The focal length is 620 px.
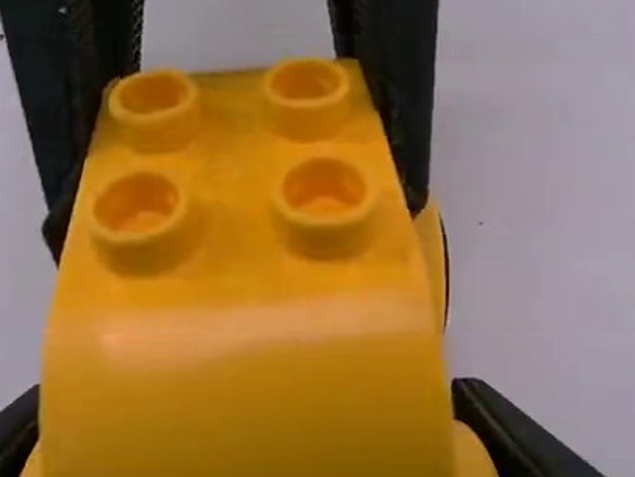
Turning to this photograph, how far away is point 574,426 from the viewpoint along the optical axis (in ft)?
0.369

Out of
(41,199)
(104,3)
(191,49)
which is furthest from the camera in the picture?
(191,49)

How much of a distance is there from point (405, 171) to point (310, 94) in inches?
0.60

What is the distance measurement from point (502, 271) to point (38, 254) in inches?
3.99

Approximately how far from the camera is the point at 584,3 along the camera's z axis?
0.216 m

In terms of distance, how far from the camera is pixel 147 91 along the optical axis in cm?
7.3

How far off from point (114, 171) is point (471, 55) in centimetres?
15.4

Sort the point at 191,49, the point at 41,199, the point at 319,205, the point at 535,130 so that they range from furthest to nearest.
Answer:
the point at 191,49
the point at 535,130
the point at 41,199
the point at 319,205

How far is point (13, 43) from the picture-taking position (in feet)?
0.215

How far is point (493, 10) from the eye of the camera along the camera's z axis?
21.1cm

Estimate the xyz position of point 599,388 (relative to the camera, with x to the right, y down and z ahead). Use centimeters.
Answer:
(5.1, 2.7, 11.8)

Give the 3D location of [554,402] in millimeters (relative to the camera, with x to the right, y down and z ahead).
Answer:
(42, 29, 115)

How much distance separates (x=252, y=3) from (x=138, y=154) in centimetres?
16.2

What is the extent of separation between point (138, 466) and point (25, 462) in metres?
0.025

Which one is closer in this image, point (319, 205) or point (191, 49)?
point (319, 205)

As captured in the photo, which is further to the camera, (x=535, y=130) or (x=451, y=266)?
(x=535, y=130)

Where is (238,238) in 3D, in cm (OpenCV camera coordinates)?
(-0.8, 0.0, 6.1)

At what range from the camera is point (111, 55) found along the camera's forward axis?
0.091 meters

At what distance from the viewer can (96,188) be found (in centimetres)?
6.1

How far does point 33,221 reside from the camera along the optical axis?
13.9cm

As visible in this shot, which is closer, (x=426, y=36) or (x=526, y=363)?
(x=426, y=36)

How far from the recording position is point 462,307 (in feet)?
0.421
